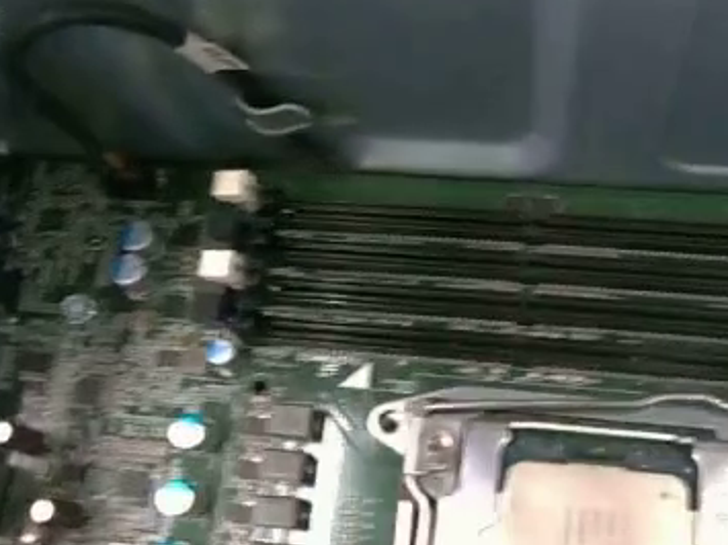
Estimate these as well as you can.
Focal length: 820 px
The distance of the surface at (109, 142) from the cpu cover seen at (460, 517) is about 12.6 cm.
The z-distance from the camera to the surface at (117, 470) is 19.4 cm.
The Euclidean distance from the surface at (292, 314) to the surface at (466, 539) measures 6.8 cm.
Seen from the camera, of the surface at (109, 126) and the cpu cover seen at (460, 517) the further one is the surface at (109, 126).
